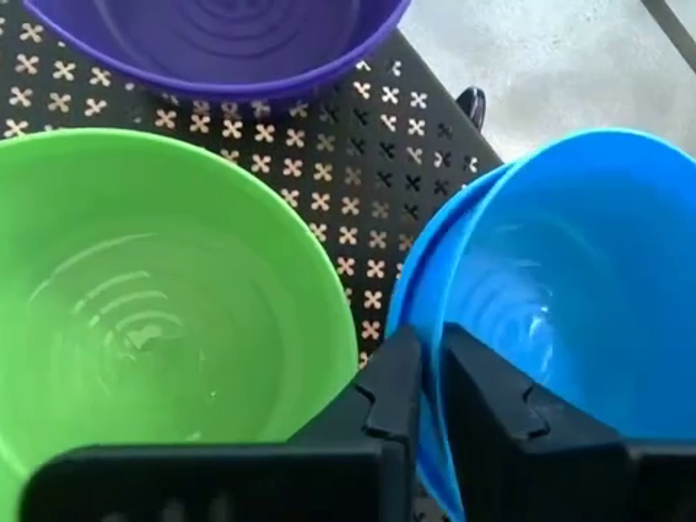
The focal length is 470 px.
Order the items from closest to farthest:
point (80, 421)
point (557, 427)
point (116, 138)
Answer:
point (557, 427) < point (116, 138) < point (80, 421)

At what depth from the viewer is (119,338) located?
0.16 metres

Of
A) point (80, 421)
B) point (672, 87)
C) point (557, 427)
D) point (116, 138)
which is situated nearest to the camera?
point (557, 427)

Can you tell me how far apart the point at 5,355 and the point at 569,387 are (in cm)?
17.3

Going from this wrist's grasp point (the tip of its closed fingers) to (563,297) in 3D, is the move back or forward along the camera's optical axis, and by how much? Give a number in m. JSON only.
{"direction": "forward", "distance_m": 0.040}

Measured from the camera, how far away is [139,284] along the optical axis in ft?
0.52

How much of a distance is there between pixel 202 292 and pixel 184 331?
14 millimetres

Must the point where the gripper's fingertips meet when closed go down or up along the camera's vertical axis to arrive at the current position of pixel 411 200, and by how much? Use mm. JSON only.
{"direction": "up", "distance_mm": 41}

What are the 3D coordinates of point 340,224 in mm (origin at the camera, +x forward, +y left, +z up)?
(171, 2, 13)

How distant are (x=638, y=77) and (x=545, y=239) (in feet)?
4.52

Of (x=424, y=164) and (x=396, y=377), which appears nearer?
(x=396, y=377)

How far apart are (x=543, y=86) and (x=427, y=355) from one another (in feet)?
4.12

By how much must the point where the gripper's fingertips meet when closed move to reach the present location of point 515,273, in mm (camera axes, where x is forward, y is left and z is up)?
(37, -34, 15)

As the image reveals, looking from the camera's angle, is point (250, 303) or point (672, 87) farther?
point (672, 87)

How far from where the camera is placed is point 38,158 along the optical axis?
119 mm

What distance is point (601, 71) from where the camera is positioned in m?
1.19

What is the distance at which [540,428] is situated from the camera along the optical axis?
0.195 feet

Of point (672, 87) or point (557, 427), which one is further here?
point (672, 87)

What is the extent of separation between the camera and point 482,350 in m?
0.09

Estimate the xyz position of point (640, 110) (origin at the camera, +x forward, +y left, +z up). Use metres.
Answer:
(1.196, -0.790, 0.406)

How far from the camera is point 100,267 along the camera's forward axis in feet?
0.51

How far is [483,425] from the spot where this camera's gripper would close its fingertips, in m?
0.04

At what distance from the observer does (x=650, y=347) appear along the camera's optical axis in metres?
0.14

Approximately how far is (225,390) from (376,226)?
77 millimetres

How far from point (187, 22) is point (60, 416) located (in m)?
0.14

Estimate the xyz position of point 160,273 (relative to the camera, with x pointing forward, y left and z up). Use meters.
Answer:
(0.160, 0.062, -0.004)

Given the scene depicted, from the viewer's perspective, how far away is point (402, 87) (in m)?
0.18
